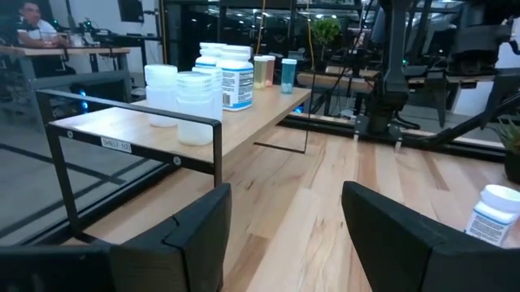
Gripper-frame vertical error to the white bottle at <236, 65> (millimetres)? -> Shift 41 millimetres up.
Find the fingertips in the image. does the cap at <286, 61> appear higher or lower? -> The cap at <286, 61> is higher in the image.
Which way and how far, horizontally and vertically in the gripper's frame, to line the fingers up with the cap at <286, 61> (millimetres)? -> Move the gripper 32 millimetres right and 43 millimetres up.
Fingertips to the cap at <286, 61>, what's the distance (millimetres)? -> Estimated at 412 millimetres.
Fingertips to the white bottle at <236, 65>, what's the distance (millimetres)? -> Estimated at 264 millimetres.
